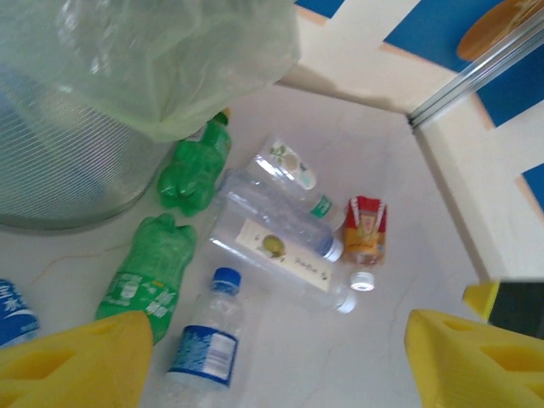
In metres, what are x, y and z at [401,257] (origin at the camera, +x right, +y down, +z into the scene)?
(0.217, 0.090, 0.561)

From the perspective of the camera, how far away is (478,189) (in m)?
0.727

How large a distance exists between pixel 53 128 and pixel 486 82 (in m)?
0.822

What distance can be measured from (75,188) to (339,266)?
0.351 meters

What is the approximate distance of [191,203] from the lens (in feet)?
1.192

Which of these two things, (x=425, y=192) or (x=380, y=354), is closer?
(x=380, y=354)

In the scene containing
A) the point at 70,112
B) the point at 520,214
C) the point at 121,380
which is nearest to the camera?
the point at 121,380

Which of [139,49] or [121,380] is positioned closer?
[121,380]

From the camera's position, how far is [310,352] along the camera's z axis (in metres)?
0.399

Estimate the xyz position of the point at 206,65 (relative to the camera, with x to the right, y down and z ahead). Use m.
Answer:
(-0.032, -0.067, 0.162)

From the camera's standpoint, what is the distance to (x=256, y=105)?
54.4 cm

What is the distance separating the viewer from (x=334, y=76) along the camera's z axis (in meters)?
0.649

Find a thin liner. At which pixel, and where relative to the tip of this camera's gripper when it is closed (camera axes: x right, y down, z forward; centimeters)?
(170, 68), offset (-4.7, -9.6, 5.6)

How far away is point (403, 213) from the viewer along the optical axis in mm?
618

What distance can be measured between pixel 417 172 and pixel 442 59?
0.232 metres

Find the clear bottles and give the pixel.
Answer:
[272, 242]

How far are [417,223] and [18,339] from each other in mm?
604

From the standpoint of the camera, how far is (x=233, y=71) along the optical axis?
7.01 inches

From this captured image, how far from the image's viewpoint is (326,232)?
430 mm
